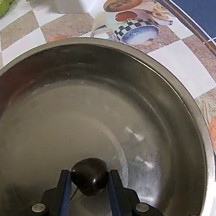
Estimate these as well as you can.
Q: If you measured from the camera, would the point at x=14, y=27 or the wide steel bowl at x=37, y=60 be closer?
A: The wide steel bowl at x=37, y=60.
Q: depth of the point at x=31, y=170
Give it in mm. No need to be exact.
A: 142 mm.
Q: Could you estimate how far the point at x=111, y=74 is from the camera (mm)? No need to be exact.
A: 149 mm.
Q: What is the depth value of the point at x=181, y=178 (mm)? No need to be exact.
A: 113 mm.
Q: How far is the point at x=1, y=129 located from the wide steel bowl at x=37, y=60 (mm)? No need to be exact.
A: 82 mm.
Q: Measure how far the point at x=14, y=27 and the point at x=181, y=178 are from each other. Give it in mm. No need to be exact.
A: 287 mm.
